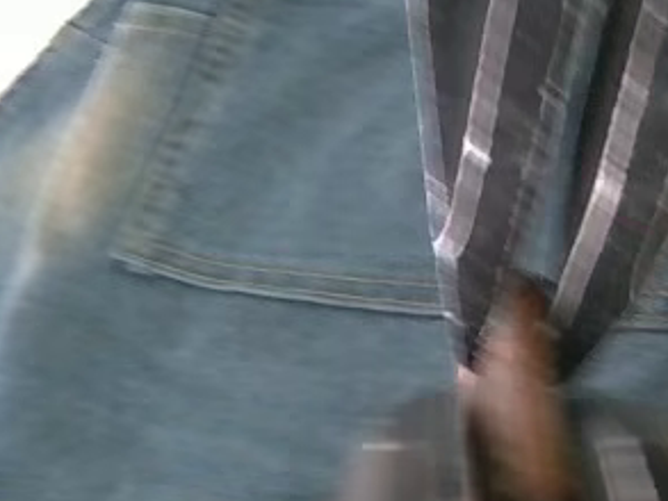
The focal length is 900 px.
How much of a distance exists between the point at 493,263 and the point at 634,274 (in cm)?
1.3

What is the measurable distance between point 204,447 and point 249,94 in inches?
4.88

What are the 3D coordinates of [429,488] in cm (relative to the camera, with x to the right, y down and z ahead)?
(0.8, 1.9, 7.0)

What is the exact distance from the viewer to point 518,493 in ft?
0.235

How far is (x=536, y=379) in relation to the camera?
0.255 feet

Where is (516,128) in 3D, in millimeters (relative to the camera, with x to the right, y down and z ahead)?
(17, -11, 84)

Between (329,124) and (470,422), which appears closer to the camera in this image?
(470,422)

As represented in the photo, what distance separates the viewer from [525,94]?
3.29 inches

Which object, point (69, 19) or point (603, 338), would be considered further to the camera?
point (69, 19)

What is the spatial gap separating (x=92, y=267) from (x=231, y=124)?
6.6 cm

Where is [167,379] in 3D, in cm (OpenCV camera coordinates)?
(-5.0, 3.9, 27.3)

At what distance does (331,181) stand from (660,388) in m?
0.129

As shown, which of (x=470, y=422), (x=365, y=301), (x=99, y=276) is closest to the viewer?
(x=470, y=422)

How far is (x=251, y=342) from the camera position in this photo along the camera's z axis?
26.7 cm

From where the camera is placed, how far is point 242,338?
270mm

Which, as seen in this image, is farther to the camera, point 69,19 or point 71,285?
point 69,19

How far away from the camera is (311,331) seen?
259mm

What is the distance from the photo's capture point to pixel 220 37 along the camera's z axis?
329 millimetres

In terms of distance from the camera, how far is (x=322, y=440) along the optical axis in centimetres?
23.5

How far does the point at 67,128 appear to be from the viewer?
0.386 m

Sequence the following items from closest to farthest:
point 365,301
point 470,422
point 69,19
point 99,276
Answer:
point 470,422
point 365,301
point 99,276
point 69,19

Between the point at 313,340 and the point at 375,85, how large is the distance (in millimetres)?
90
